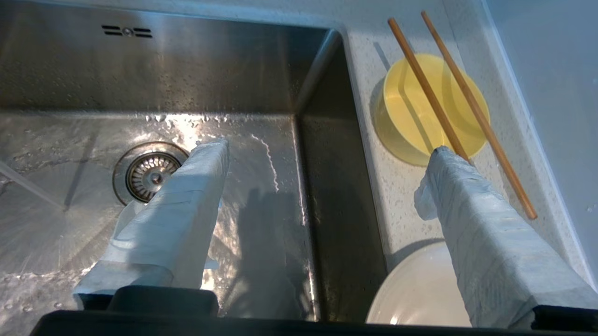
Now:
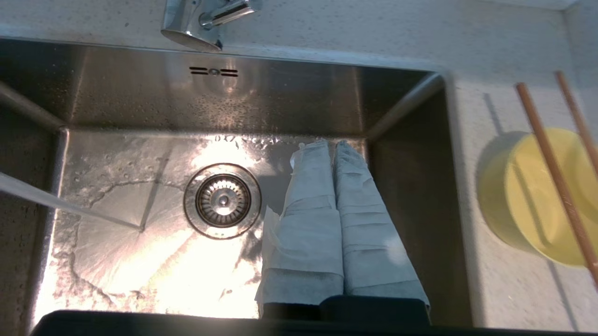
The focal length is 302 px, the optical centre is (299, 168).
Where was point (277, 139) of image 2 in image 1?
[208, 117]
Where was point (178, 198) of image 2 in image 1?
[106, 177]
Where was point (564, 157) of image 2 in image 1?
[439, 84]
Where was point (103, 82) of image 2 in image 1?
[14, 45]
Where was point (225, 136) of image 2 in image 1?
[155, 115]
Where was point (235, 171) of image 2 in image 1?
[167, 148]
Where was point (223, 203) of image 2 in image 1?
[155, 180]
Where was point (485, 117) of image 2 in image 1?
[375, 60]
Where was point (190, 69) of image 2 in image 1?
[103, 28]
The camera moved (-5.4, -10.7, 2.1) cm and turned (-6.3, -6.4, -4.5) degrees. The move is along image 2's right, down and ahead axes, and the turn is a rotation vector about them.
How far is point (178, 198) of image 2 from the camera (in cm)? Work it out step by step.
Match in image 1: (106, 177)
Lens distortion: small
Corrected for the turn = (106, 177) rotated by (6.3, 6.4, 4.5) degrees = (151, 131)
Disparity in y = 131 - 198 = -67 px
Pixels from centre = 131 - 168 = -37 px
Depth = (focal length * move down - pixels from centre * move ahead) / disparity = (302 * (-10.7) - (-37) * 2.1) / (-67) = (-3231.4 - (-77.7)) / (-67) = -3153.7 / (-67) = 47.1 cm
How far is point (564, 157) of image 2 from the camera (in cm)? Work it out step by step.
Match in image 1: (439, 84)
Lens distortion: small
Corrected for the turn = (439, 84) rotated by (6.3, 6.4, 4.5) degrees = (497, 54)
Disparity in y = 54 - 157 = -103 px
Pixels from centre = 54 - 168 = -114 px
Depth = (focal length * move down - pixels from centre * move ahead) / disparity = (302 * (-10.7) - (-114) * 2.1) / (-103) = (-3231.4 - (-239.4)) / (-103) = -2992 / (-103) = 29.0 cm
